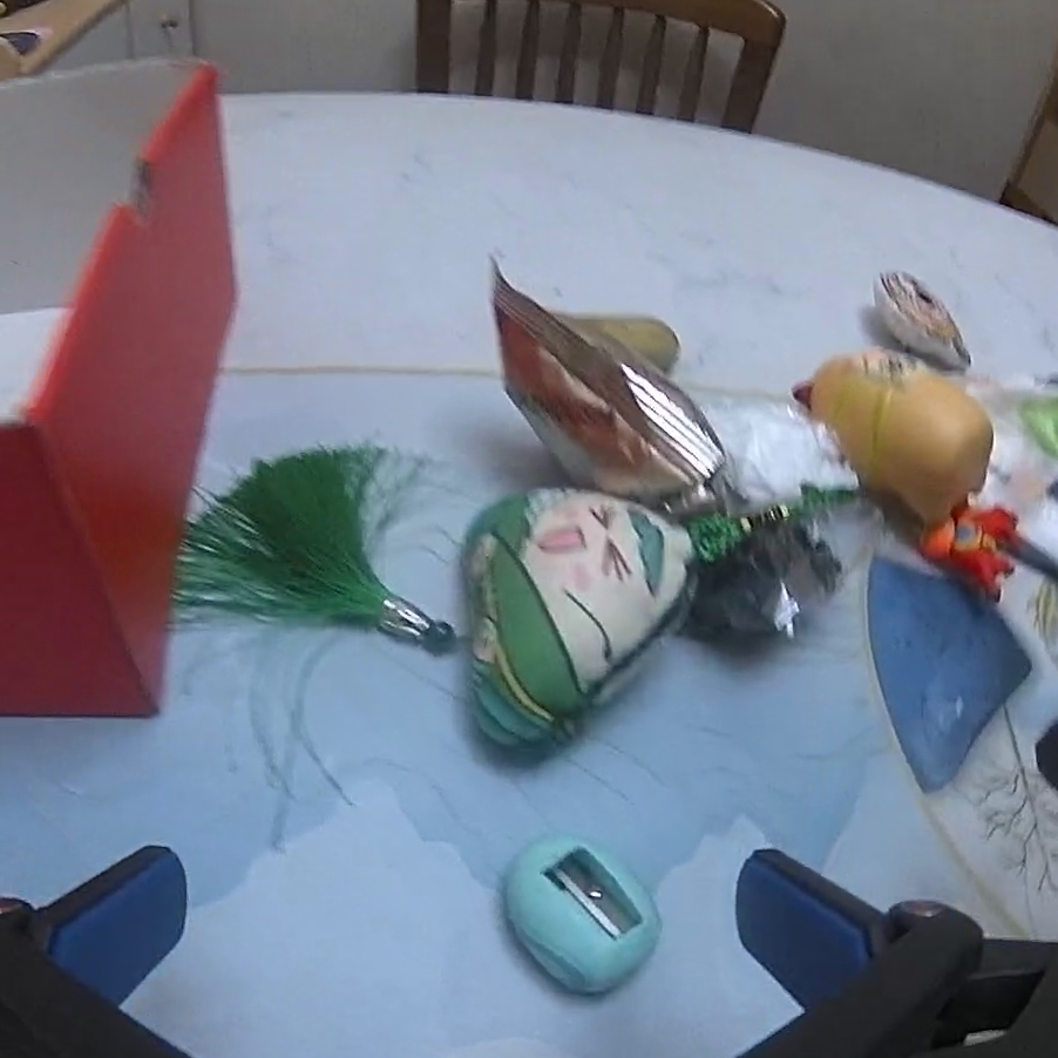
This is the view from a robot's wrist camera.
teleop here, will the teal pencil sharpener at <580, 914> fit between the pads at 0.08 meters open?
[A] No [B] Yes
B
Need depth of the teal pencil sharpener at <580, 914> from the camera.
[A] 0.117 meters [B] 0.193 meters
B
